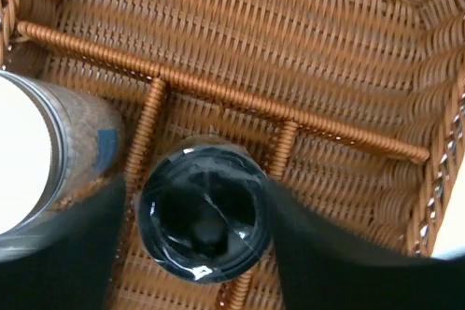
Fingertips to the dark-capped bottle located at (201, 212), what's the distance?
roughly 1.3 cm
